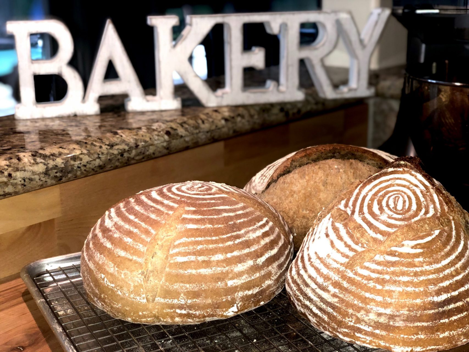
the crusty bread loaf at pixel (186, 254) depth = 30.1 inches
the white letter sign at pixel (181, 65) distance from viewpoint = 45.2 inches
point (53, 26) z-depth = 41.9 inches
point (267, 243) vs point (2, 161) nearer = Point (267, 243)
